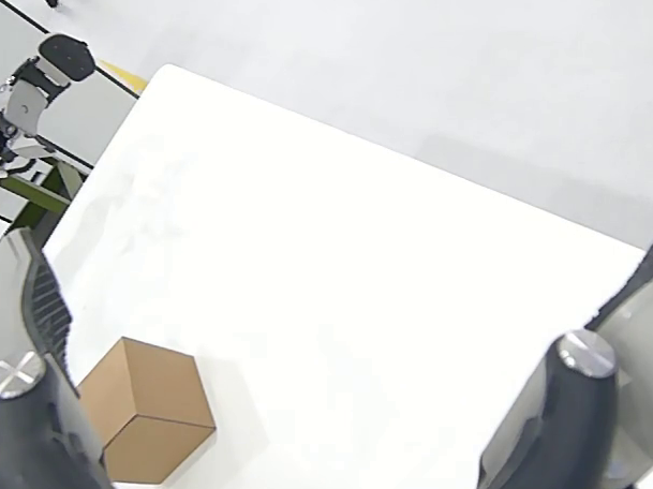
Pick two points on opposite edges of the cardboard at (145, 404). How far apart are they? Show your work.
Real span ≈ 12.6 cm
Edge pixels: (123, 339), (169, 475)
Span in the image = √((169 - 123)² + (475 - 339)²) = 144 px
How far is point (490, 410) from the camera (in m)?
0.299
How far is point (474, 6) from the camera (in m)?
1.326
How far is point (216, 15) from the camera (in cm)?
214.9
